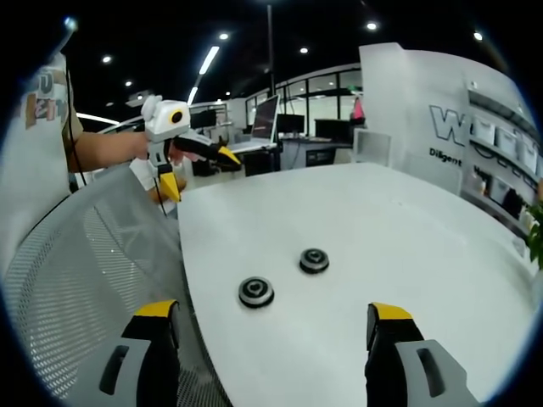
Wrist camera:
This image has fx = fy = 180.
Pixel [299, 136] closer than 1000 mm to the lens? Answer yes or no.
No.
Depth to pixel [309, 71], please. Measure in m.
2.694 m.
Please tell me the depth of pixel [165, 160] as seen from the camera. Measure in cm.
25.5 cm.
